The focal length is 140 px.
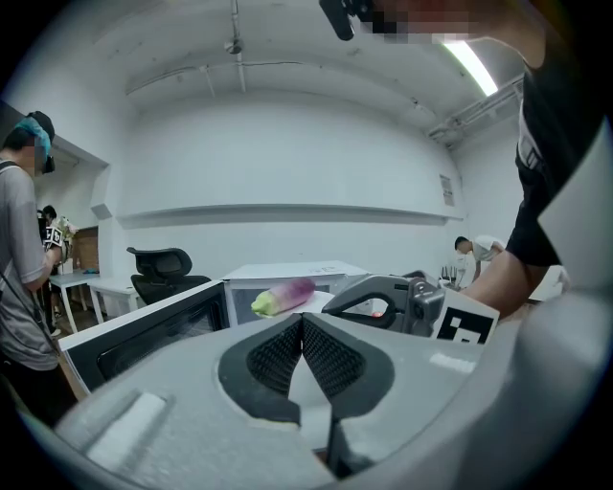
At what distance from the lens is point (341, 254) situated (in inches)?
62.65

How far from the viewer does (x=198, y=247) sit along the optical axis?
1.323 meters

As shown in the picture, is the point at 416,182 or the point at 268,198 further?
the point at 416,182

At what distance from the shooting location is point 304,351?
9.3 cm

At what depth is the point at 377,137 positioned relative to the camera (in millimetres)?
1586

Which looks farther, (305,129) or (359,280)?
(305,129)

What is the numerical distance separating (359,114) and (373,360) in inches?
98.00

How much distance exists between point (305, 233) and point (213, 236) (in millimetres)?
961

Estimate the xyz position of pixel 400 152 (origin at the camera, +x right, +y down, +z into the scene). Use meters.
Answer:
(1.399, -1.303, 1.659)

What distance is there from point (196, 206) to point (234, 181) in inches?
17.53

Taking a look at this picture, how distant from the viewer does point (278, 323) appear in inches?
3.38

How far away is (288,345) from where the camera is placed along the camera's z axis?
81 millimetres

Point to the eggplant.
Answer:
(285, 295)

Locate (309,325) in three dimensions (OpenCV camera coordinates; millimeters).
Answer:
(4, 56, 89)

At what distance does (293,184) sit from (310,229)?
1.626 ft

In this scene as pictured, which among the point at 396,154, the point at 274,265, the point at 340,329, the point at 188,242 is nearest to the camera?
the point at 340,329

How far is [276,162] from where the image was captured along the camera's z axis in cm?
134.3

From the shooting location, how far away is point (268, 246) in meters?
1.452
